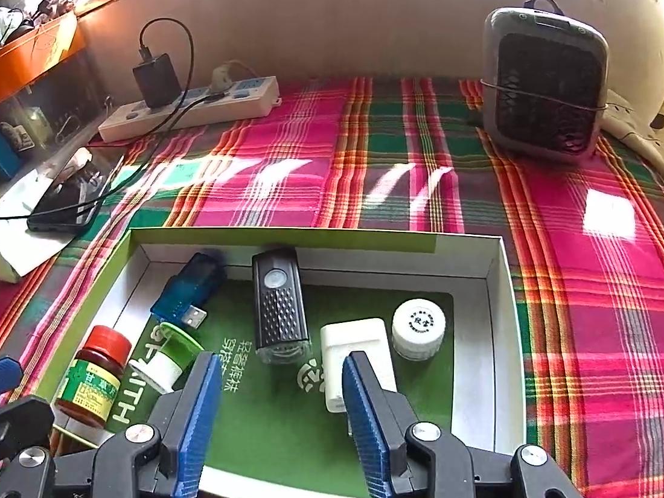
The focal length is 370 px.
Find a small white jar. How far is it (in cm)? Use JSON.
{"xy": [418, 327], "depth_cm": 17.1}
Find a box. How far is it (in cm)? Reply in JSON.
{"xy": [498, 299], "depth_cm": 17.1}
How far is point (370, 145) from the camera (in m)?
0.323
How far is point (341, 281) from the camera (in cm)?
22.1
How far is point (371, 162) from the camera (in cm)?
30.6
